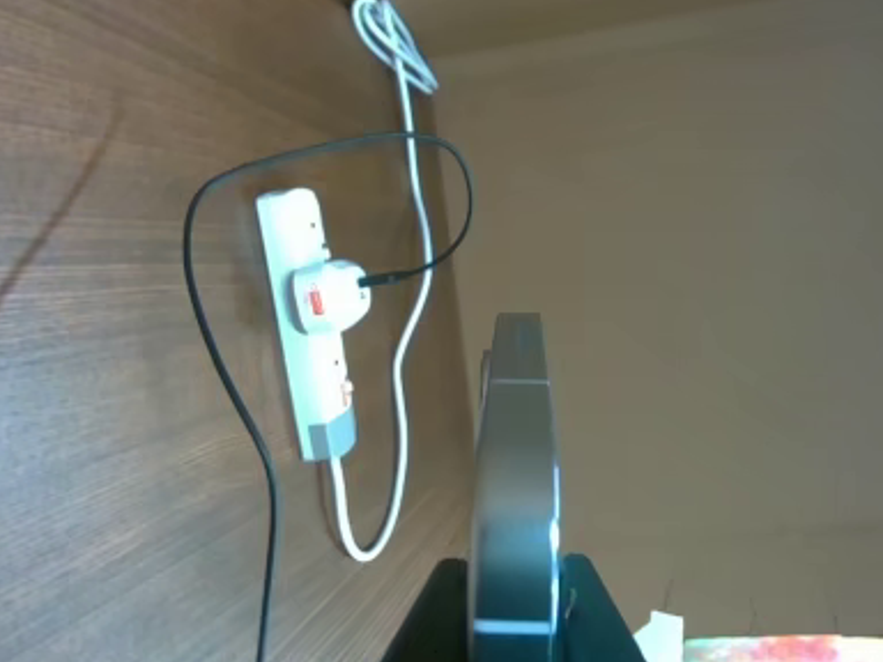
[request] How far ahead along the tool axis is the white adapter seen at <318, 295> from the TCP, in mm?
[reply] 404
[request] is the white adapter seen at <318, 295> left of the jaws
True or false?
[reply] true
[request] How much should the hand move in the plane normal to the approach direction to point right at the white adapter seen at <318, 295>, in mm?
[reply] left by 134 and down by 132
